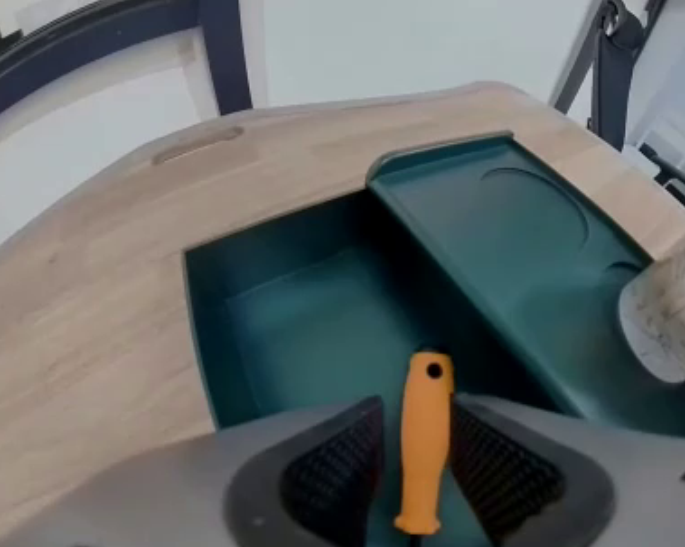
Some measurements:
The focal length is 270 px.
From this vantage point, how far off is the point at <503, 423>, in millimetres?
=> Roughly 73 mm.
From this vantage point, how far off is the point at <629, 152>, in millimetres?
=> Roughly 1041 mm.
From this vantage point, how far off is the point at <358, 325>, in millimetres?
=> Roughly 172 mm.
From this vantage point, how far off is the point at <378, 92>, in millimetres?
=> Roughly 739 mm.
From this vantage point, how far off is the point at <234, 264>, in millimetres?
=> Roughly 167 mm.
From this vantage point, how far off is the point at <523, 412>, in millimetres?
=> Roughly 76 mm.
